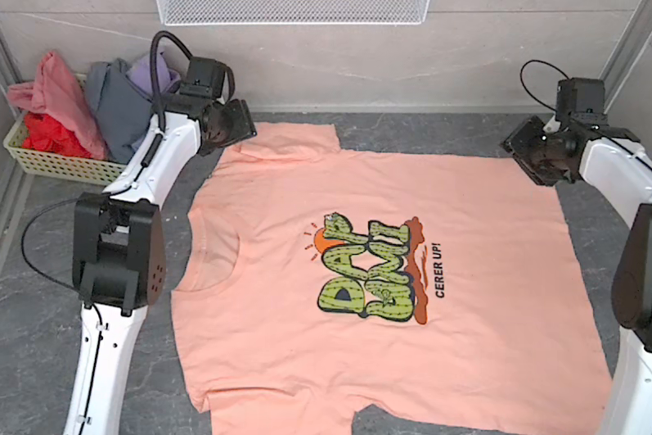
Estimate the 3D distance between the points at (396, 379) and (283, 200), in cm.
37.1
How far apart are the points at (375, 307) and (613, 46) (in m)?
0.698
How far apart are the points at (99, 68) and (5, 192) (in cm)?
31.1
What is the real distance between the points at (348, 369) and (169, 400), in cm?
26.6
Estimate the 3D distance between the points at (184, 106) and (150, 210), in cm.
20.7
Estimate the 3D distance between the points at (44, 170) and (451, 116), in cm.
80.4
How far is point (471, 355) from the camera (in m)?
0.905
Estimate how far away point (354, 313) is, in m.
0.944
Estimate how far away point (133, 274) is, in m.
0.670
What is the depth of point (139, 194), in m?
0.682
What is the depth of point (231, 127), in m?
0.988
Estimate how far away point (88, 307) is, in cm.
67.4
